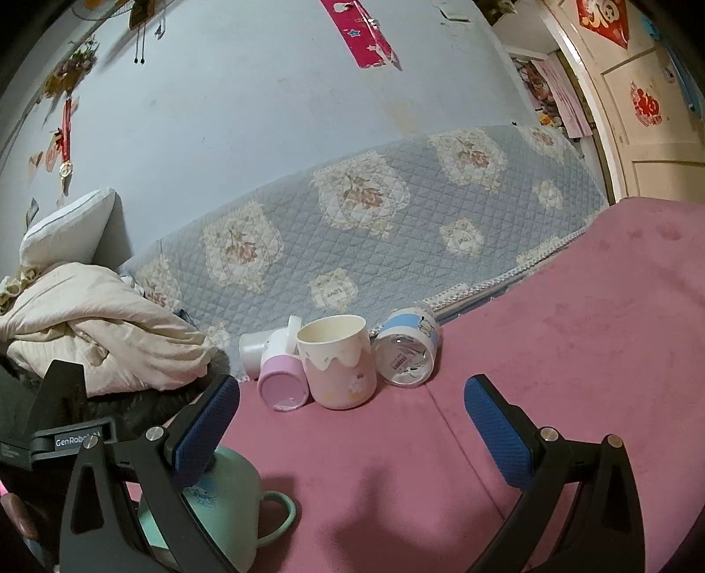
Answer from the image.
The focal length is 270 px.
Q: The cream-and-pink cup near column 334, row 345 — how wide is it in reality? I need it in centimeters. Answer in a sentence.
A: To fit around the cream-and-pink cup near column 334, row 345, the fingers should spread 7.6 cm.
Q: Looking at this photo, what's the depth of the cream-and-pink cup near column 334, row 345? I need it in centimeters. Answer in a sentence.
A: The depth of the cream-and-pink cup near column 334, row 345 is 27.3 cm.
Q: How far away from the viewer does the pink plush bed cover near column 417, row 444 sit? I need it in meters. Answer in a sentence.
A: Relative to the camera, the pink plush bed cover near column 417, row 444 sits at a depth of 0.212 m.
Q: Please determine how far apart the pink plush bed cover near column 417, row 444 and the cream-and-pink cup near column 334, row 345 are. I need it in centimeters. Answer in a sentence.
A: The real-world distance between the pink plush bed cover near column 417, row 444 and the cream-and-pink cup near column 334, row 345 is approximately 12.8 cm.
